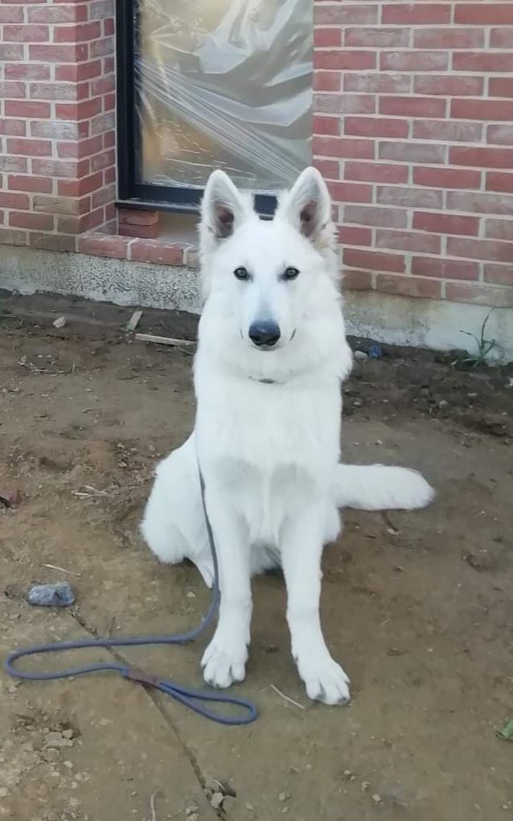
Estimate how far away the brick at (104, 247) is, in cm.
562.1
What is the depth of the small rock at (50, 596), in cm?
306.2
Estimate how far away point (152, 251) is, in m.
5.512
